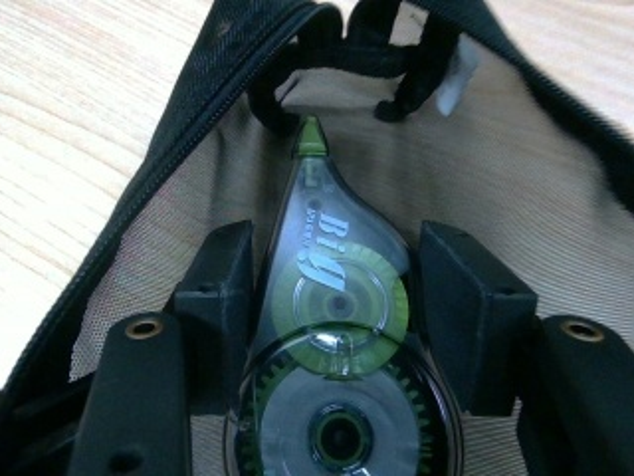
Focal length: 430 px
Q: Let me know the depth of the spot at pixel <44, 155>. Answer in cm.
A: 16.0 cm
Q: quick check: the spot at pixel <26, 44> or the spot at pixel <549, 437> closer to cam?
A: the spot at pixel <549, 437>
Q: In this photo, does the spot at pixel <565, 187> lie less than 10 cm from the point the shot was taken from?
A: no
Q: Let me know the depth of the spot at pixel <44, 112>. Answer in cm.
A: 16.6 cm
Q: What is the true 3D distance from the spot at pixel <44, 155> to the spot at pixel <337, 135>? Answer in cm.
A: 11.4 cm
